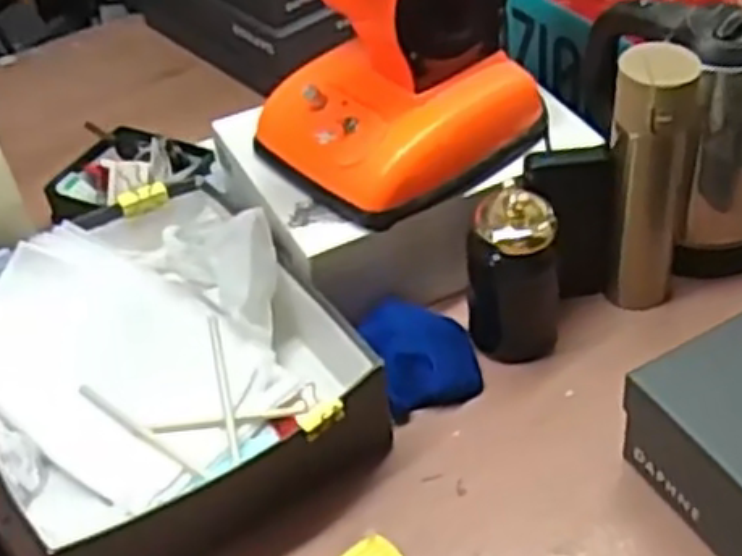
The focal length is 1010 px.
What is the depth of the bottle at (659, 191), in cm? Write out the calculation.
Opposite edges: (661, 42), (639, 309)
Physical size ≈ 22.9 cm
Apparent size = √((661 − 639)² + (309 − 42)²) = 268 px
Distance from the camera = focal length × physical size / apparent size = 1010 × 22.9 / 268 = 86.3 cm
